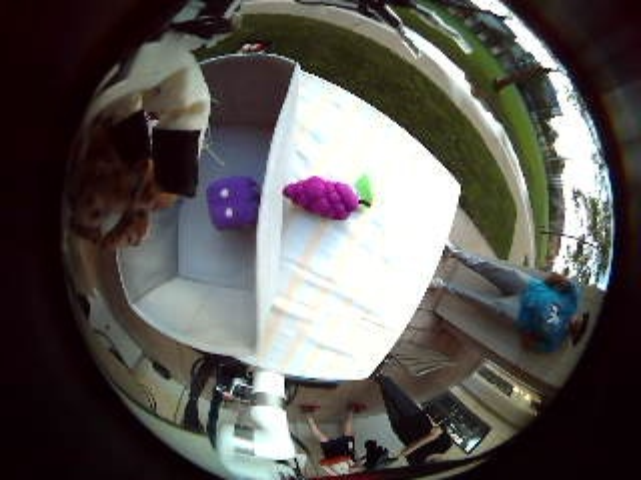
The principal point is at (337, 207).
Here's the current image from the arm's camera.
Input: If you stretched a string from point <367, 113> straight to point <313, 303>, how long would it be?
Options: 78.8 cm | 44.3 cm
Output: 44.3 cm
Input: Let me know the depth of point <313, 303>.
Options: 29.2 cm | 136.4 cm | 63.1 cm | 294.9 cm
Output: 29.2 cm
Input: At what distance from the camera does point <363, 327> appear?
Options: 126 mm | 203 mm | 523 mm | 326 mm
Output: 326 mm
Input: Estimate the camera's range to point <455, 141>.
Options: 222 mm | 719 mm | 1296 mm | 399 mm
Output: 1296 mm
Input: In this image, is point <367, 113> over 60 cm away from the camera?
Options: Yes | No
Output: No
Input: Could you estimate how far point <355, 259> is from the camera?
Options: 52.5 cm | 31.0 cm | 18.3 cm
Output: 31.0 cm
